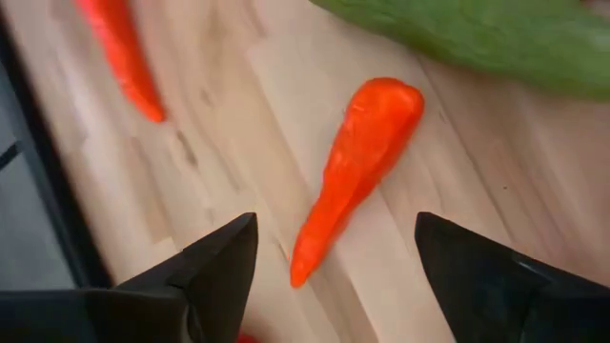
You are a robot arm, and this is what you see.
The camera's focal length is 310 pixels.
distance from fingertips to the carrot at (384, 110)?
Right now, the carrot at (384, 110) is 2.8 in from the gripper tips.
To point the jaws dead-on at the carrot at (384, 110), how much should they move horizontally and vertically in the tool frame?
The in-plane displacement from the gripper axis to the carrot at (384, 110) amounts to 1.1 in right and 1.3 in up.
